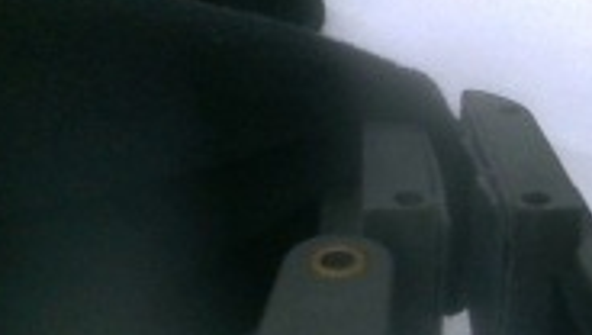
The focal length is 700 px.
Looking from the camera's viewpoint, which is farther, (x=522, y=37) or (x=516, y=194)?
(x=522, y=37)

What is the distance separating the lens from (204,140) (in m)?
0.125

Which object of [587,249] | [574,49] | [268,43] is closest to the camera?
[587,249]

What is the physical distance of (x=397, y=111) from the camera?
0.360 ft

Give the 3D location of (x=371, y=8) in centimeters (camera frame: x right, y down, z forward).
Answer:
(2.4, -4.9, 21.0)

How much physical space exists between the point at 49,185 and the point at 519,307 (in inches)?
3.37

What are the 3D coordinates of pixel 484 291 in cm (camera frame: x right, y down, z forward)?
(2.3, 1.5, 8.4)

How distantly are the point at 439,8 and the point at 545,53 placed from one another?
3.6 cm

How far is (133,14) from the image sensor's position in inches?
4.54

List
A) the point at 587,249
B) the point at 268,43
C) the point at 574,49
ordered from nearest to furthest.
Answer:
the point at 587,249, the point at 268,43, the point at 574,49

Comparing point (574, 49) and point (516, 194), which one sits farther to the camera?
point (574, 49)

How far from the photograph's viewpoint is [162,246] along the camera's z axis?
5.34 inches

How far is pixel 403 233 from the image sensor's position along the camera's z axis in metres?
0.078

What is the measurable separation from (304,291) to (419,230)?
17 millimetres

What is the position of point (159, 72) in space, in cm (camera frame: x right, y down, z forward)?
(-2.2, -1.6, 11.9)

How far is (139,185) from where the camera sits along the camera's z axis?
0.131m

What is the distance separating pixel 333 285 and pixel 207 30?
5.9 centimetres

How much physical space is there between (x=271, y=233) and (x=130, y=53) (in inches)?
1.65

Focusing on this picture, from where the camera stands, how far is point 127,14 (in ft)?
0.378

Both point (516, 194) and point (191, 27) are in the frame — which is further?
point (191, 27)

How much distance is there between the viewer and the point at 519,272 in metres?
0.077

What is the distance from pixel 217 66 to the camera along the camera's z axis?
11.7 cm
